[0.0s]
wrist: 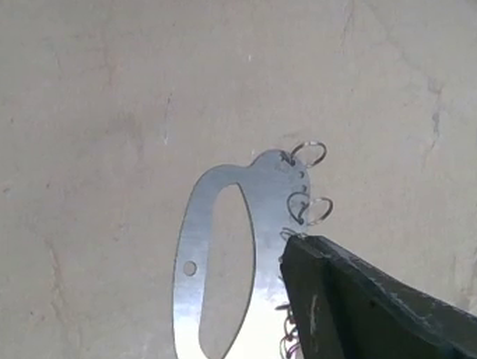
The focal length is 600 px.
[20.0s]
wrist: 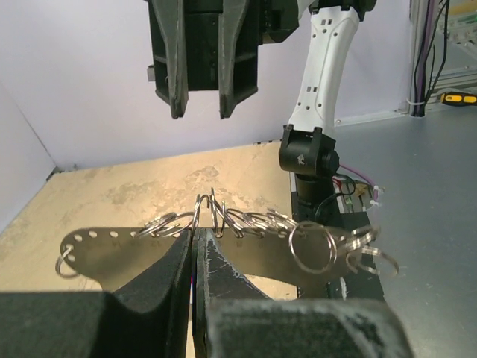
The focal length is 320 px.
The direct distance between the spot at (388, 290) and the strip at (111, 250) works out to 41 cm.
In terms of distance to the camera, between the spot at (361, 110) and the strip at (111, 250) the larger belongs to the spot at (361, 110).
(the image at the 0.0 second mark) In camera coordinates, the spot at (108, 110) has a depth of 32 cm.
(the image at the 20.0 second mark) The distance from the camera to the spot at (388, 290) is 44 cm.
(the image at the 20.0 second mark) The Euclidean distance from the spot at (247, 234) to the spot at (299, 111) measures 40 cm.
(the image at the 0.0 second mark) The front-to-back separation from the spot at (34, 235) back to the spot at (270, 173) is 7 cm.
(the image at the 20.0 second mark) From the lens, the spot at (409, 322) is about 40 cm away.
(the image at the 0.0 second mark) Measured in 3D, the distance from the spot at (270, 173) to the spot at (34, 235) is 15 cm.
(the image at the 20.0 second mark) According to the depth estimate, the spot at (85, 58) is 77 cm from the camera.
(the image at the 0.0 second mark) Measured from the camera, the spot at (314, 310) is 14 cm away.
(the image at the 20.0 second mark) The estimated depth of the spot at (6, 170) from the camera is 82 cm.
